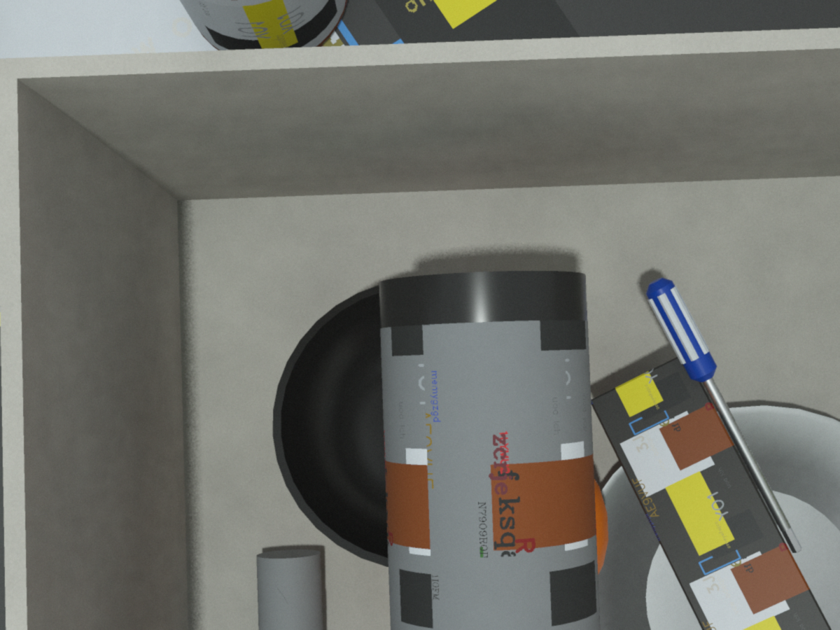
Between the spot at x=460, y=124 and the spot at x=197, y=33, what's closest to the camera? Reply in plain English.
The spot at x=460, y=124 is closer.
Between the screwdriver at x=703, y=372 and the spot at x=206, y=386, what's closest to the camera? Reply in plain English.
The screwdriver at x=703, y=372 is closer.
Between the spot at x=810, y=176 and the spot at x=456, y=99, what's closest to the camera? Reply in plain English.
The spot at x=456, y=99 is closer.
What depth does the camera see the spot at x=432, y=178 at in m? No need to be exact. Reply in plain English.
I'd estimate 0.51 meters.
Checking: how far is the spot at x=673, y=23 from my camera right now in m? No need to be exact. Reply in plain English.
About 0.55 meters.
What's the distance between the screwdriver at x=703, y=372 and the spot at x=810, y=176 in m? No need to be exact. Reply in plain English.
roughly 0.13 meters
